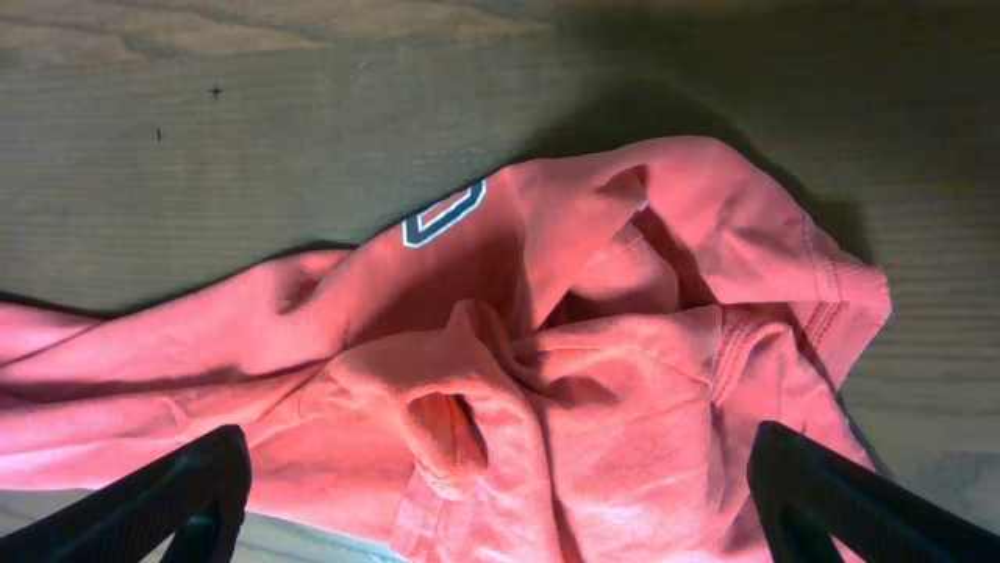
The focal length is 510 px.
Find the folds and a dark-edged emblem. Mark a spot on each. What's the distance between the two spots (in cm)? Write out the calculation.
Folds: at (594, 376), depth ~ 18.5 cm
Dark-edged emblem: at (441, 216), depth ~ 22.3 cm
Offset across the image ~ 8.7 cm
Depth offset = 22.3 - 18.5 = 3.8 cm
Distance = sqrt(offset across the image**2 + depth offset**2) = sqrt(8.7**2 + 3.8**2) = 9.5 cm
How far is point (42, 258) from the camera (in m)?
0.270
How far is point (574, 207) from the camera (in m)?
0.178
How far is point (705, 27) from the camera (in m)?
0.207
